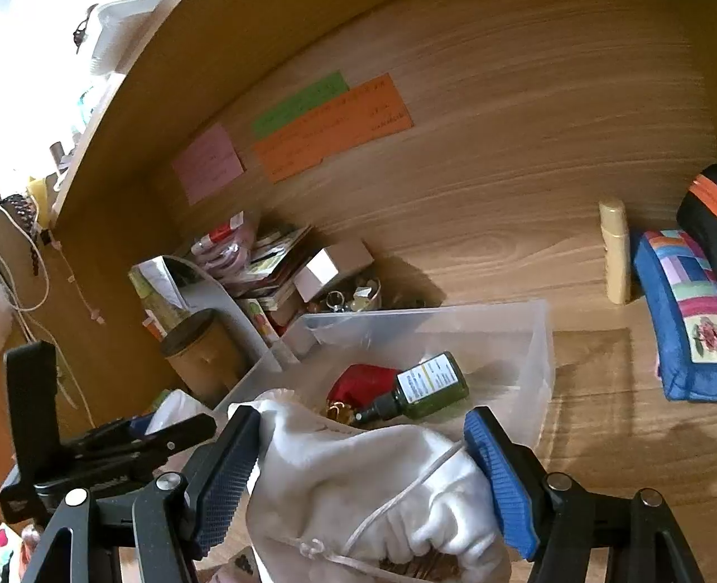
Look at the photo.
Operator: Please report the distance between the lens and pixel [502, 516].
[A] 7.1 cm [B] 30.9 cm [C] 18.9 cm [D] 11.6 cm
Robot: A
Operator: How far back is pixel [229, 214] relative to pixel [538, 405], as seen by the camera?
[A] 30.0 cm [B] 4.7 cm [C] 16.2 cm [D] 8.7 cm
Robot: A
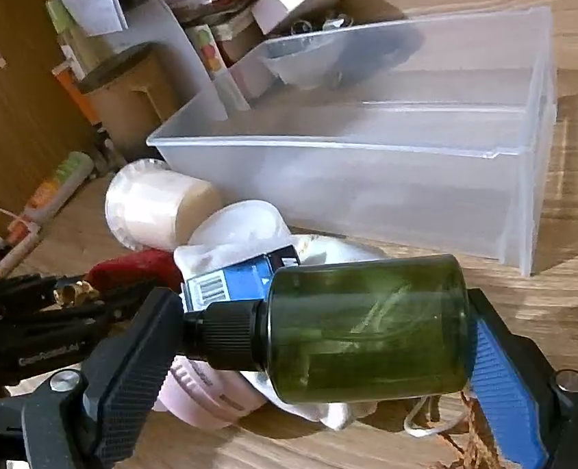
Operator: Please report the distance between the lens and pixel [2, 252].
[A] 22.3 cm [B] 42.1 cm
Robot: B
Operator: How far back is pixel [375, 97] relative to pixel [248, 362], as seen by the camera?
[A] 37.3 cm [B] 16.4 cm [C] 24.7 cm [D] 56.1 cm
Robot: C
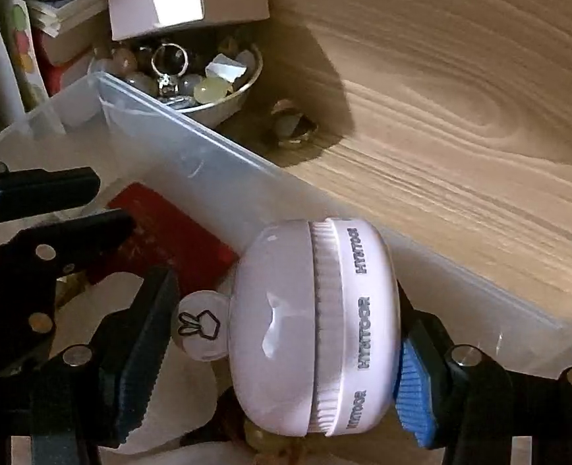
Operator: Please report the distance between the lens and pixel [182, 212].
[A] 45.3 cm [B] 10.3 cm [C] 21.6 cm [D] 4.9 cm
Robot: C
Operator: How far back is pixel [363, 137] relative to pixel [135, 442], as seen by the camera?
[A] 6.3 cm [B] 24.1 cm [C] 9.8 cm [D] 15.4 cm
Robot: D
